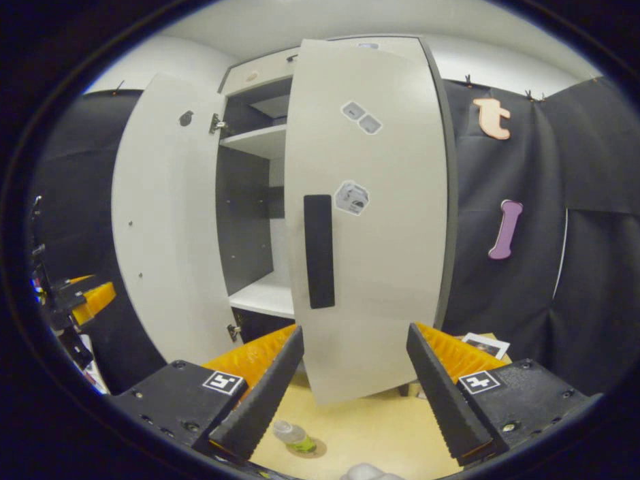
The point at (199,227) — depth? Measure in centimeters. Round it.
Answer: 42
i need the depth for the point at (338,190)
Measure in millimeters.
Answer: 264
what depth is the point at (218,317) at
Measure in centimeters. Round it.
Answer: 47
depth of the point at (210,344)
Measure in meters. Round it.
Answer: 0.42
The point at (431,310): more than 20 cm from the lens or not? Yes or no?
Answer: yes
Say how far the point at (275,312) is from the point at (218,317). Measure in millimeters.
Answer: 155
